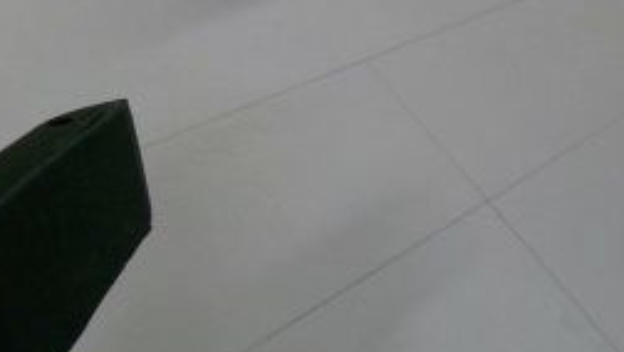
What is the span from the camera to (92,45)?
0.26 m

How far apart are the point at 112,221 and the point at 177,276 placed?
120mm

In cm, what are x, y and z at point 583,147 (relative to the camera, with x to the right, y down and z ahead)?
(13.0, -1.4, 24.4)

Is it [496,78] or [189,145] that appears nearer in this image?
[189,145]

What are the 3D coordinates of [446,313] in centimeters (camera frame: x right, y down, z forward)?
(5.0, 5.1, 19.6)

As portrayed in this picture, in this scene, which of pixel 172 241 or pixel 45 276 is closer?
pixel 45 276

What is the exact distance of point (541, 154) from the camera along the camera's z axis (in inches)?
9.45

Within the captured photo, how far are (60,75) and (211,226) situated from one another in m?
0.10

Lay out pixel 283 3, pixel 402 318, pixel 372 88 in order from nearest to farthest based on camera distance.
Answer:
pixel 402 318
pixel 372 88
pixel 283 3

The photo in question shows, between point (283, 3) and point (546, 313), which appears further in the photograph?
point (283, 3)

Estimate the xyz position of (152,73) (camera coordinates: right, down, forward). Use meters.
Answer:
(-0.070, -0.046, 0.250)

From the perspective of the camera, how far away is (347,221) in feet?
0.70

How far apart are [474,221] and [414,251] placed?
1.20 inches

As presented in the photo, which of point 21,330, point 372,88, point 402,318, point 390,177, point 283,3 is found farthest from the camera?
point 283,3

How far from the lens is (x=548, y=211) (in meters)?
0.22

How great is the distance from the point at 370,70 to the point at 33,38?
153 millimetres

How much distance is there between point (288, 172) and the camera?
0.740ft

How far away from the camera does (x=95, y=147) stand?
0.256 feet

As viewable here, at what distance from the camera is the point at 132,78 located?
24.7 centimetres

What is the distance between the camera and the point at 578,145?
0.24 metres

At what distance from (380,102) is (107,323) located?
0.14m

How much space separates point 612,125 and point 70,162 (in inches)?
10.13

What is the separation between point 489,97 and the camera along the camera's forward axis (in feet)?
0.84
